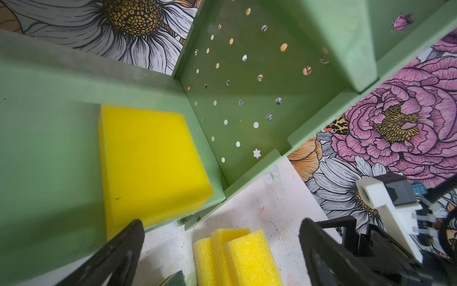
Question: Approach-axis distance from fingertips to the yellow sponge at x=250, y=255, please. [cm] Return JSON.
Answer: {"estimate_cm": 6.7}

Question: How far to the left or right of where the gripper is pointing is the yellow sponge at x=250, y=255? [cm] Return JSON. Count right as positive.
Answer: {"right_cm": 3.9}

